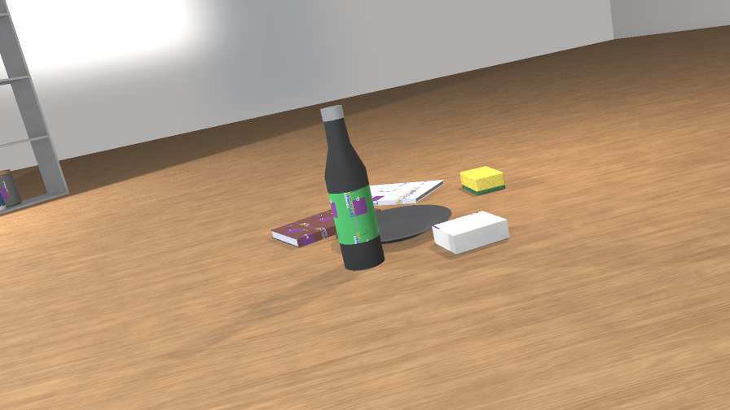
Question: Between the bottle at <350, 196> and the sponge at <482, 181>, what's the distance? No need to be exact.
Answer: 376mm

Question: From the camera's point of view, is the spot at pixel <388, 237> or the box at <470, 232> farther away?
Answer: the spot at pixel <388, 237>

Question: Given the sponge at <482, 181> and the bottle at <350, 196>, return the one closer to the camera.
Answer: the bottle

Question: Which is closest to the camera between the spot at pixel <383, 181> and the book at <403, 192>?
Answer: the book at <403, 192>

